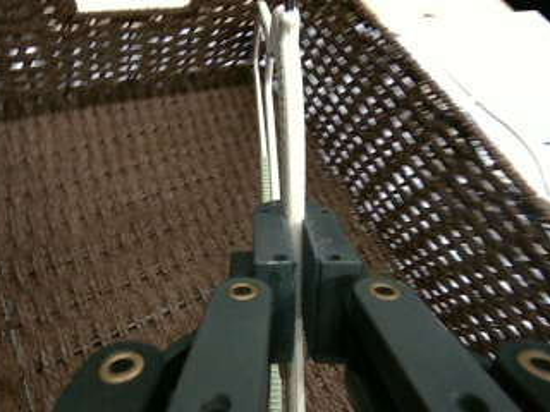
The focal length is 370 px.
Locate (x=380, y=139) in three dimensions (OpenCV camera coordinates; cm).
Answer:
(7.5, -4.7, 27.0)

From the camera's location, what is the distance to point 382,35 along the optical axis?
24.5 centimetres

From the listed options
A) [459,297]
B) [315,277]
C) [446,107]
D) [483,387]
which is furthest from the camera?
[459,297]

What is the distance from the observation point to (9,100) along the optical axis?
0.257m

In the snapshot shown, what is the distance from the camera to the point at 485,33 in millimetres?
587

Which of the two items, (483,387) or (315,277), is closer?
(483,387)

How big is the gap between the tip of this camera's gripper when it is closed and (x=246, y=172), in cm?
18.6

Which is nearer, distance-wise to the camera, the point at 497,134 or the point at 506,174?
the point at 506,174

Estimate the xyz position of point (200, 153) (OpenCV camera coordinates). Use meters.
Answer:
(-0.059, -0.041, 0.290)

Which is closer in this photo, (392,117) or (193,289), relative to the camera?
(193,289)

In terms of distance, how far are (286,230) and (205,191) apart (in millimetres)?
189

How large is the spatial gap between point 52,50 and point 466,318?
332 mm

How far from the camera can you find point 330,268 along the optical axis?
78mm

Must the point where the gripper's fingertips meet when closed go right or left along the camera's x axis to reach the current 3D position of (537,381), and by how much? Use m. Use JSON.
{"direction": "right", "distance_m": 0.032}

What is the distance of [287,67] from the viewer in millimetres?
93

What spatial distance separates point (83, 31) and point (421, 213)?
262 mm

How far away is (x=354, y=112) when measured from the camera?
0.283 metres

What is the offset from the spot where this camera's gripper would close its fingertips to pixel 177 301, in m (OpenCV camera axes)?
(-0.065, 0.051, 0.114)

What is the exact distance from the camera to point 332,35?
28.0 cm

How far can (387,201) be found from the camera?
0.920 ft

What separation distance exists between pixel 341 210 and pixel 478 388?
25.5 cm

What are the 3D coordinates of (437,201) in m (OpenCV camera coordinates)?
(0.105, -0.003, 0.246)

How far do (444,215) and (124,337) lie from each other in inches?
8.24

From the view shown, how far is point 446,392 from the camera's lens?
0.160ft

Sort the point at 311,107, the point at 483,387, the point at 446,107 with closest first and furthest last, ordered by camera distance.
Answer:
the point at 483,387
the point at 446,107
the point at 311,107

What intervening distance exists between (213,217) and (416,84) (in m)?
0.159

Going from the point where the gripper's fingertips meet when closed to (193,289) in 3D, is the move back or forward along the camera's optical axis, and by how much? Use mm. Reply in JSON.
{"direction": "forward", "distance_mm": 121}
